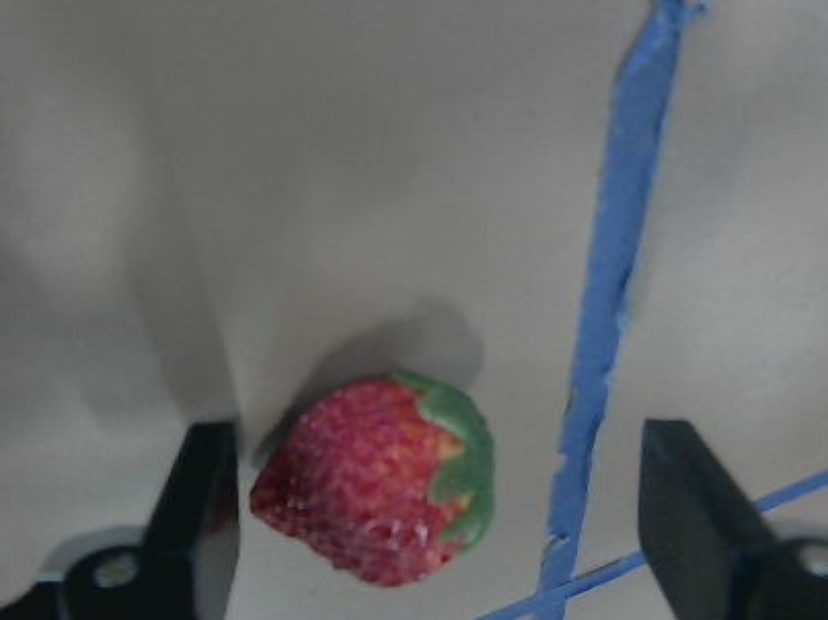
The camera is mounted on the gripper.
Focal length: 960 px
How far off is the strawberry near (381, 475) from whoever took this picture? Approximately 13.6 centimetres
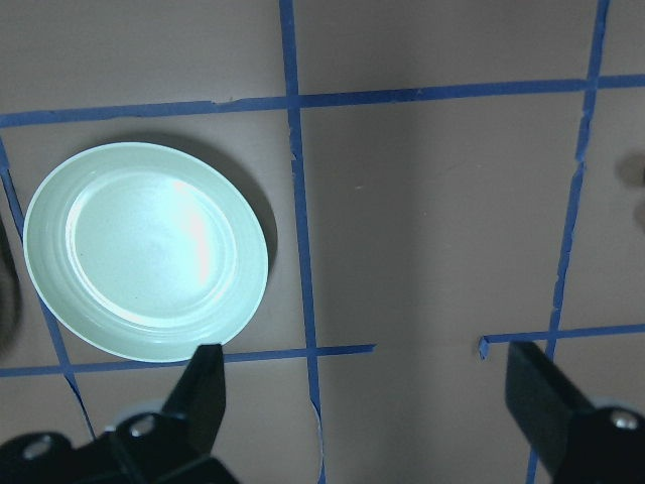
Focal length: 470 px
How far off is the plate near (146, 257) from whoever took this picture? Approximately 40.7 centimetres
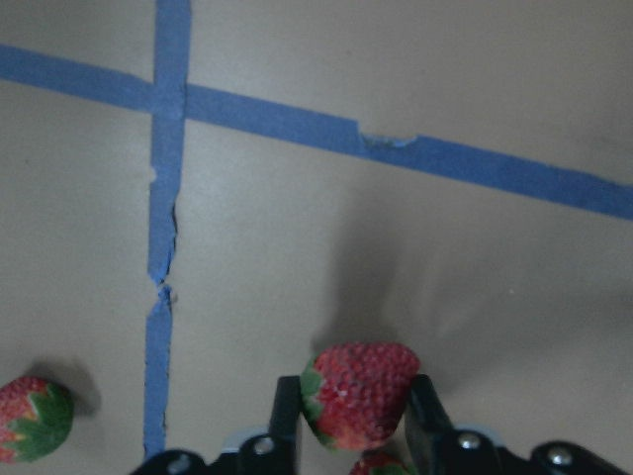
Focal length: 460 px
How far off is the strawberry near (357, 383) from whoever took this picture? Approximately 13.4 centimetres
